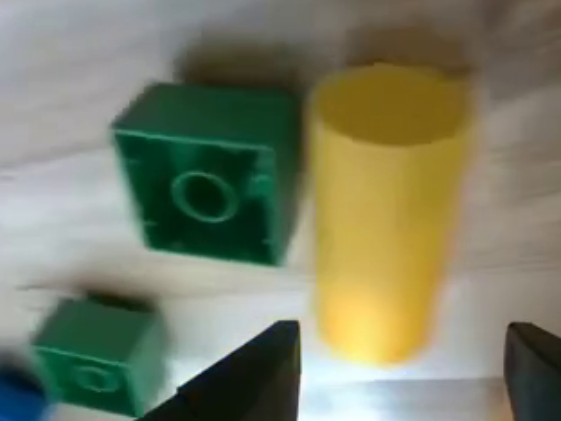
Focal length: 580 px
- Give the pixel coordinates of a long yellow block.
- <382, 204>
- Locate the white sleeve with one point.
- No white sleeve in view, so I can't say.
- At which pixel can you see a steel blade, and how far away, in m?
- I don't see a steel blade.
